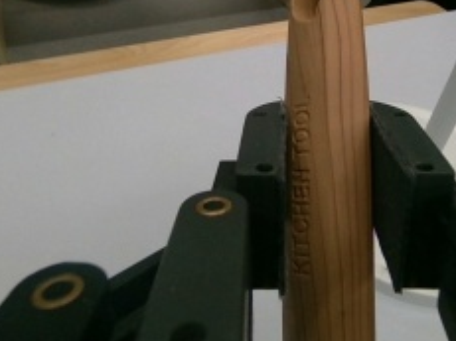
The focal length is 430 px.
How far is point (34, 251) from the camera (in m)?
0.283
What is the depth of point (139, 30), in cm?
172.1
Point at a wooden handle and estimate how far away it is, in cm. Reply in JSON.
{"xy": [328, 296], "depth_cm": 8.8}
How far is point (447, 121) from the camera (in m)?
0.288
